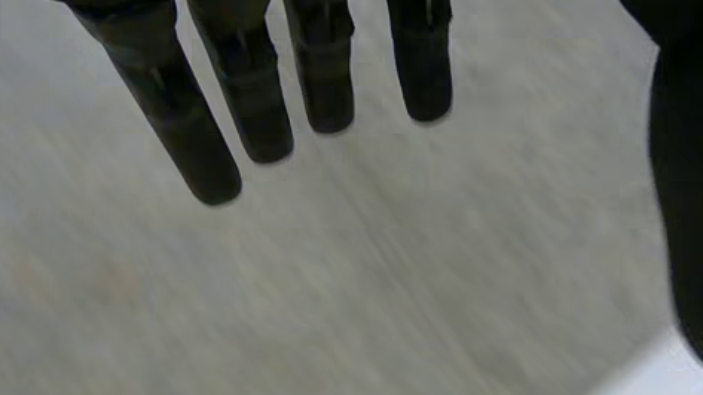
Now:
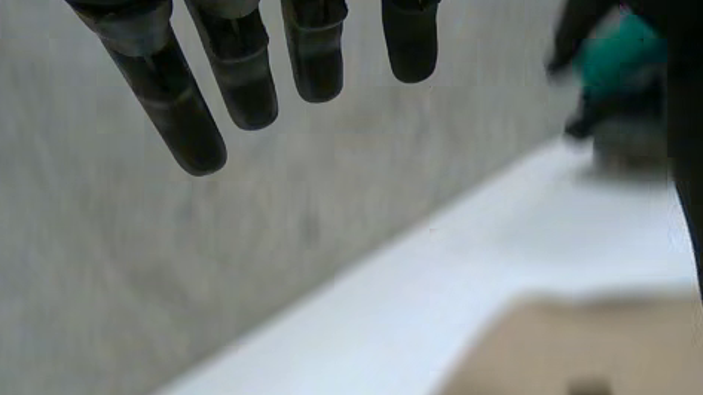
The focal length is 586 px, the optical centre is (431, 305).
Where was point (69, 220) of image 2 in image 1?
[431, 318]
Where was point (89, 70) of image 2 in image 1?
[438, 192]
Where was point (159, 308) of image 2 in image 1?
[503, 388]
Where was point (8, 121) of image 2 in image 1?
[386, 244]
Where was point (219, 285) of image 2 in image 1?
[549, 364]
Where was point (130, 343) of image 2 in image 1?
out of view
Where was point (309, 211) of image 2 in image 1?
[620, 286]
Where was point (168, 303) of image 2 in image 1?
[510, 384]
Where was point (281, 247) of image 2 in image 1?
[599, 322]
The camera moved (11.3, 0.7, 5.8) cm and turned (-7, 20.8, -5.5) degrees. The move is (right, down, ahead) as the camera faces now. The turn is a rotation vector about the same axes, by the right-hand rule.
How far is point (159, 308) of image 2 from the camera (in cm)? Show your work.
Match in image 1: (503, 388)
Lens distortion: small
Corrected for the turn = (503, 388) rotated by (7, -20.8, 5.5) degrees = (283, 312)
Shift in x = 283 − 159 = 124 px
Pixels from centre = 283 − 431 = -148 px
Depth = (focal length × move right − pixels from centre × move ahead) ÷ shift = (586 × 11.3 − (-148) × 5.8) ÷ 124 = (6621.8 − (-858.4)) ÷ 124 = 7480.2 ÷ 124 = 60.3 cm
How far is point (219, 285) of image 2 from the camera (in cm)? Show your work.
Match in image 1: (549, 364)
Lens distortion: small
Corrected for the turn = (549, 364) rotated by (7, -20.8, 5.5) degrees = (331, 292)
Shift in x = 331 − 219 = 112 px
Pixels from centre = 331 − 431 = -100 px
Depth = (focal length × move right − pixels from centre × move ahead) ÷ shift = (586 × 11.3 − (-100) × 5.8) ÷ 112 = (6621.8 − (-580)) ÷ 112 = 7201.8 ÷ 112 = 64.3 cm
